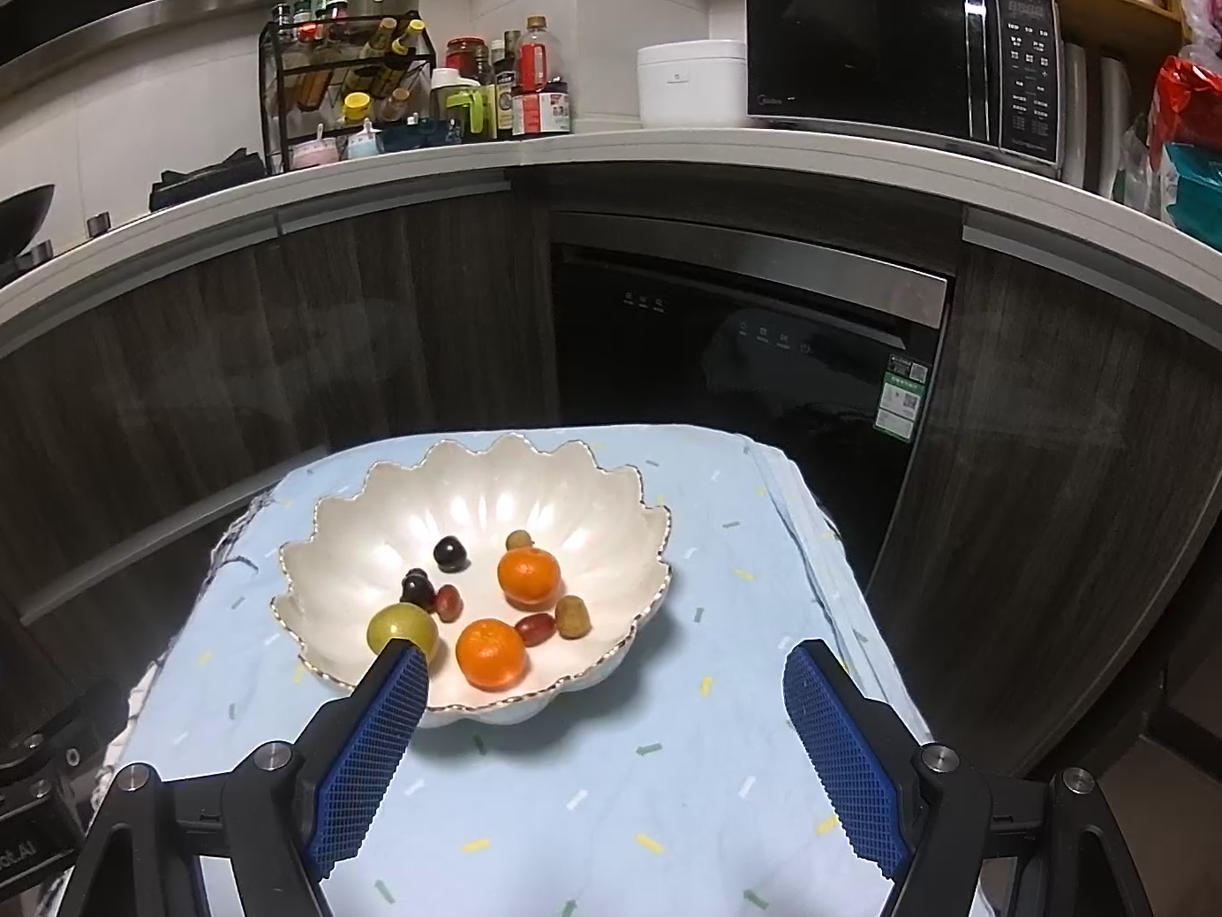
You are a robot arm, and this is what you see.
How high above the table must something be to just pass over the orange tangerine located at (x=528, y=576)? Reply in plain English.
It reaches 0.039 meters.
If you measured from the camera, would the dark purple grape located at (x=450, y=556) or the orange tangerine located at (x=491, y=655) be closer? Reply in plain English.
That would be the orange tangerine.
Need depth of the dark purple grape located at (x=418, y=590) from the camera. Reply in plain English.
I'd say 0.374 meters.
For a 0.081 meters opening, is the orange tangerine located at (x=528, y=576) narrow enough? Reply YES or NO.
YES
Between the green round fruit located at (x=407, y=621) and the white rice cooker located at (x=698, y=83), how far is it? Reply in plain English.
Roughly 0.862 meters.
